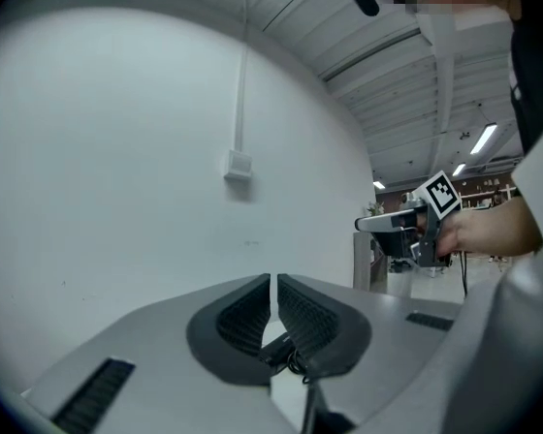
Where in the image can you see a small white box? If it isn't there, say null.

(x=238, y=164)

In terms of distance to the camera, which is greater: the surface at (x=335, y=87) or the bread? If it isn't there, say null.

null

